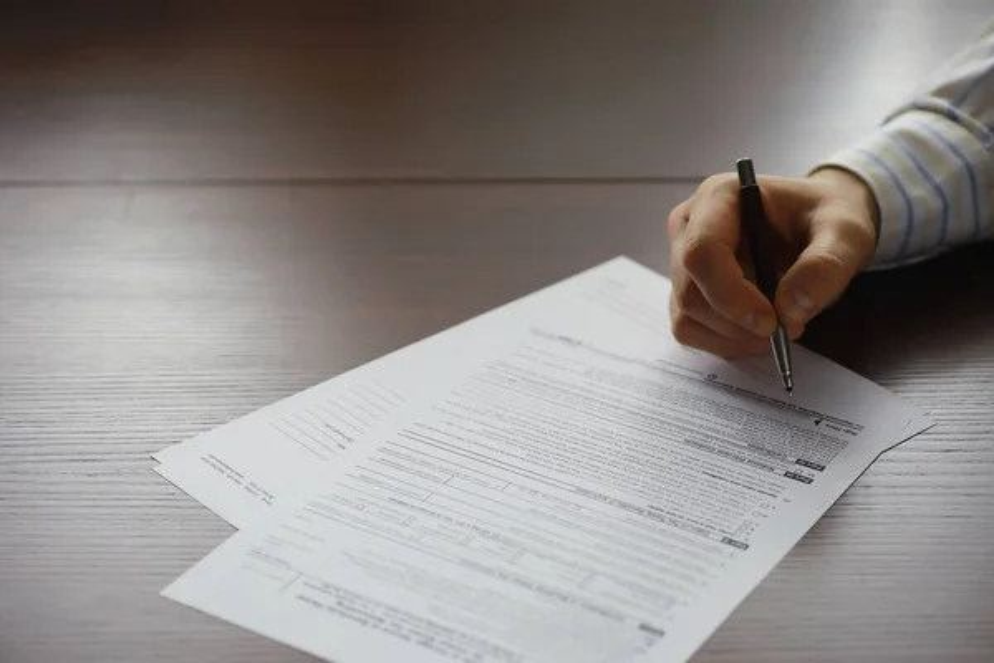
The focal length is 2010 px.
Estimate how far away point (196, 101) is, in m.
1.298
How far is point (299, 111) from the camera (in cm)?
127.9
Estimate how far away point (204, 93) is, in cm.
130.9
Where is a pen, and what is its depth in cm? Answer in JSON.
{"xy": [762, 262], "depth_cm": 104.4}
